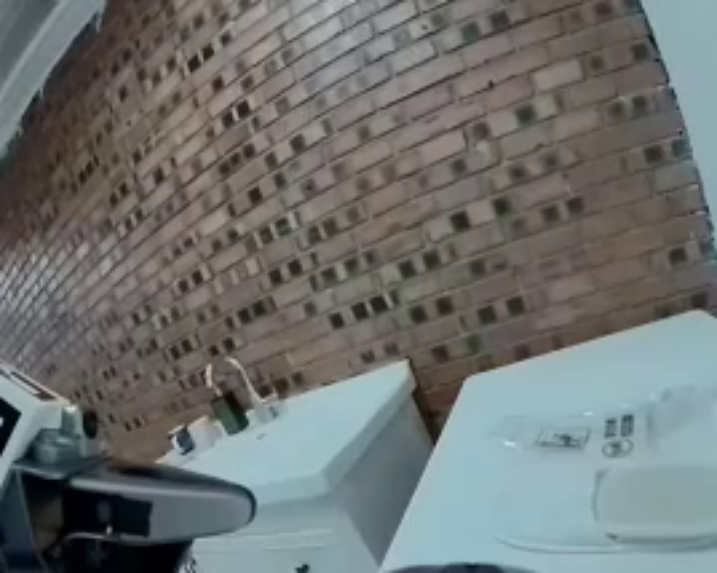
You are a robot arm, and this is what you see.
How far from the camera would you say the brick wall @ (346,119) is, in centimeters? Answer: 106 centimetres.
Please report the distance between the lens and pixel (389,124). Report lengths in centimeters. Answer: 101 centimetres.
Tell me if pixel (210,373) is farther away than pixel (531,325). Answer: Yes.
